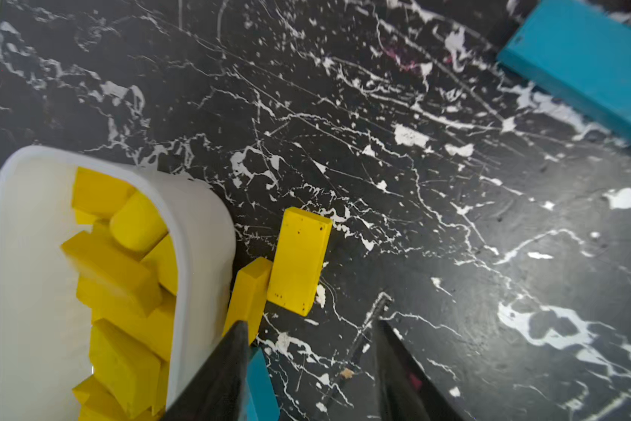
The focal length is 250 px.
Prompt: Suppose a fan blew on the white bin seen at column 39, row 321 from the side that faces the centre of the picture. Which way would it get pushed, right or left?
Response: left

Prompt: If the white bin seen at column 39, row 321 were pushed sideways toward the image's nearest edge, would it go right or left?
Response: left

